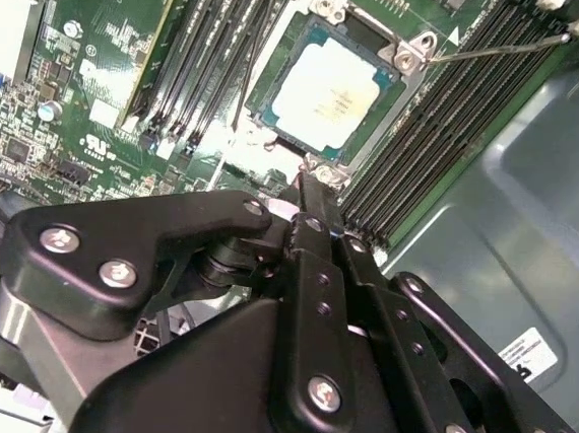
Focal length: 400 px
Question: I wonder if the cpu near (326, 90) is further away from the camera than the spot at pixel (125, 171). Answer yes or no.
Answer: No

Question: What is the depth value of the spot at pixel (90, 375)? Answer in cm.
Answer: Around 6.1 centimetres

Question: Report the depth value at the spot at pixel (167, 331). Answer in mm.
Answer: Around 220 millimetres

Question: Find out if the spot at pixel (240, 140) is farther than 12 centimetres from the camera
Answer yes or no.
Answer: Yes

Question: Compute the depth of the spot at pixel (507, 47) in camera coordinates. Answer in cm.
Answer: Around 19.0 centimetres

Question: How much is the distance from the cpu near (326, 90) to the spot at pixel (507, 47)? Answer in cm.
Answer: Around 8.7 centimetres

